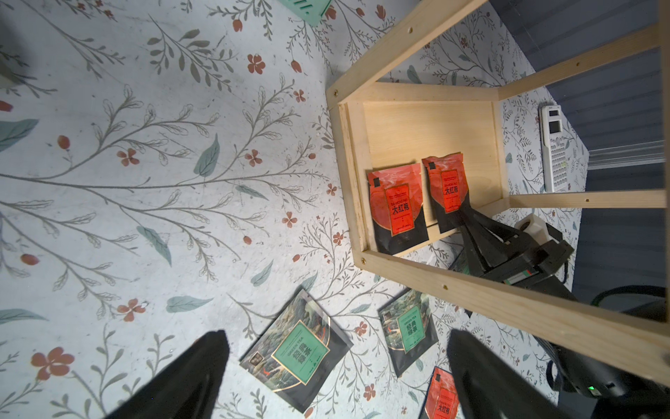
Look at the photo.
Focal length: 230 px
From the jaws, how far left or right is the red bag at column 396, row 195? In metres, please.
0.069 m to the right.
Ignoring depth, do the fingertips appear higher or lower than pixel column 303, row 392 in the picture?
Higher.
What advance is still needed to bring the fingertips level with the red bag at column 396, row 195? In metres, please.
Approx. 0.176 m.
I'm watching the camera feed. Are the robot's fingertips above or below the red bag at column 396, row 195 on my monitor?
Below.
